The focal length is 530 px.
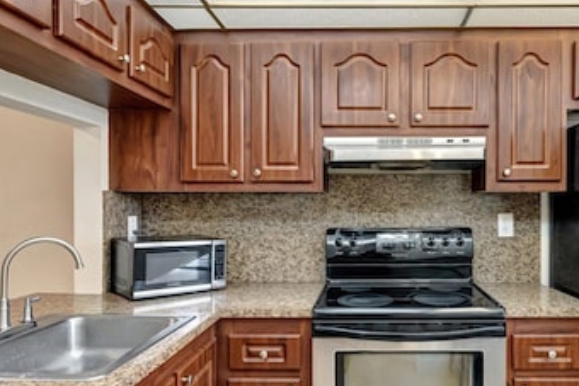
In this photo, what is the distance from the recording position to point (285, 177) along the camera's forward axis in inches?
98.7

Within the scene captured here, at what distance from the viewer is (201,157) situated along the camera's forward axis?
258 cm

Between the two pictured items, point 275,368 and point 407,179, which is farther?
point 407,179

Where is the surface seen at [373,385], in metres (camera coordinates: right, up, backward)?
(0.34, -0.78, -2.06)

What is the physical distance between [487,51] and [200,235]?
1740 mm

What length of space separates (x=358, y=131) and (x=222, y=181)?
2.24 feet

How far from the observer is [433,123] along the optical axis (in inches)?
94.3

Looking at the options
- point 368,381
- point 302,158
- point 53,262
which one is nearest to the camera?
point 368,381

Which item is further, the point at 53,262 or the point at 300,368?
the point at 53,262

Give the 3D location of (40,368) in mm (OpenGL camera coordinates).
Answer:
(-803, -581, -1836)

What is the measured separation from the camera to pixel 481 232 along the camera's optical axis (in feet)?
8.76

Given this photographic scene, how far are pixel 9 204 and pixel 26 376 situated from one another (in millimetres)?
2525

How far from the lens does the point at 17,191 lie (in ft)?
11.8

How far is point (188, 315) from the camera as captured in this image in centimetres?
202

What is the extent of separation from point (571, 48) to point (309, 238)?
1589 mm

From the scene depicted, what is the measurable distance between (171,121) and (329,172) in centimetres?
81

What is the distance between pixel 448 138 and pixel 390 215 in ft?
1.90

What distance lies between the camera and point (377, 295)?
242 cm

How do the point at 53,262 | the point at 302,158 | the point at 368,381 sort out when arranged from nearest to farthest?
the point at 368,381
the point at 302,158
the point at 53,262

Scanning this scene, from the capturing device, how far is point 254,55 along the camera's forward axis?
2.55 meters

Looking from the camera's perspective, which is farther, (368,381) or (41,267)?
(41,267)

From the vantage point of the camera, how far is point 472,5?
2.10 meters

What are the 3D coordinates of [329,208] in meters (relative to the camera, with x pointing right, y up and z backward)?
(0.23, -0.09, -2.81)
